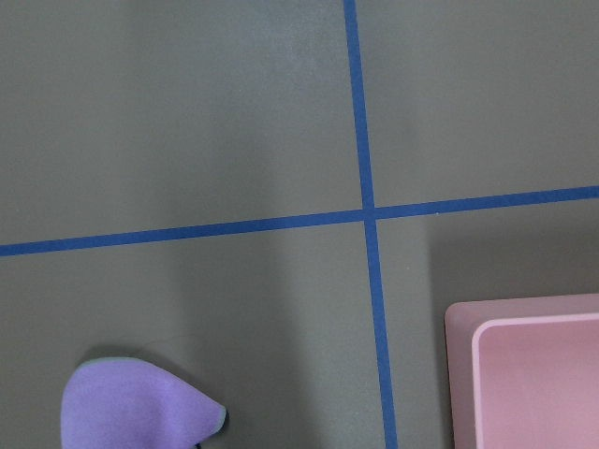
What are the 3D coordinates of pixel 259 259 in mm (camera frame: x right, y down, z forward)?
(-36, 32, 376)

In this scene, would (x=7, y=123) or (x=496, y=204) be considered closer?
(x=496, y=204)

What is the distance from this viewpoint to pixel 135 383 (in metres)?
0.352

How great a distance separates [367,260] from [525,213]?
0.137 meters

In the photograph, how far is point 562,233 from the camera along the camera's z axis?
0.360 metres

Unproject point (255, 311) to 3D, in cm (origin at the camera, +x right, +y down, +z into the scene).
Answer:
(-4.0, 7.7, 37.7)

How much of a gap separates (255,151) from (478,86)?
0.196 m

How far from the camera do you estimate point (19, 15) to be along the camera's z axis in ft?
1.279

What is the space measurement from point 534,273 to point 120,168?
0.368 m

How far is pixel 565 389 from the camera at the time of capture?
35.8 centimetres

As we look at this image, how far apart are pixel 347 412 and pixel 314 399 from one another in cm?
3.0

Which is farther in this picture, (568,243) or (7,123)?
(7,123)

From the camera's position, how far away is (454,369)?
336 mm

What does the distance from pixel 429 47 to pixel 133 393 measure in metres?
0.376

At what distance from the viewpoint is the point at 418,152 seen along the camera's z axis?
14.47 inches

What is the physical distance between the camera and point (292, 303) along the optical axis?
1.229 ft

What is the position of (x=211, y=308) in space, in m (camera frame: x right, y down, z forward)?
(-0.079, 0.075, 0.380)

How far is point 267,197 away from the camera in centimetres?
37.6

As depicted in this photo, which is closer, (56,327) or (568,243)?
(568,243)

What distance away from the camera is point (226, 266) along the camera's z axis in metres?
0.378

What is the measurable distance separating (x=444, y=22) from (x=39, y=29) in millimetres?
358
